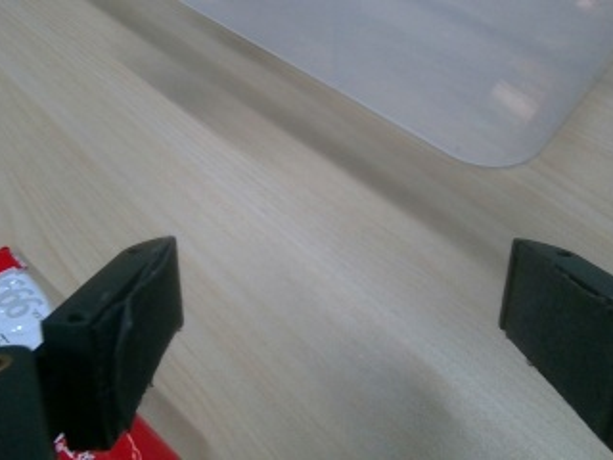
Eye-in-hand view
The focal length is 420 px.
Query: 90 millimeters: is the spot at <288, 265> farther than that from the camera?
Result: yes
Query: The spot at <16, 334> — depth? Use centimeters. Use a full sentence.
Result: The z-distance from the camera to the spot at <16, 334> is 12.9 centimeters.
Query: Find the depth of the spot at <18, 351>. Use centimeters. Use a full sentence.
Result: The spot at <18, 351> appears at a camera distance of 6.2 centimeters.
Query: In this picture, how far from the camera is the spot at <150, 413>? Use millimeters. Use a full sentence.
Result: Seen from the camera, the spot at <150, 413> lies at a depth of 133 millimeters.
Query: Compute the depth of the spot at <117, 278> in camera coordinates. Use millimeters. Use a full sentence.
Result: The camera is separated from the spot at <117, 278> by 74 millimeters.
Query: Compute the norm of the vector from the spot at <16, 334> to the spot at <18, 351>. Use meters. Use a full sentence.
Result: A straight line from the spot at <16, 334> to the spot at <18, 351> would be 0.084 meters long.
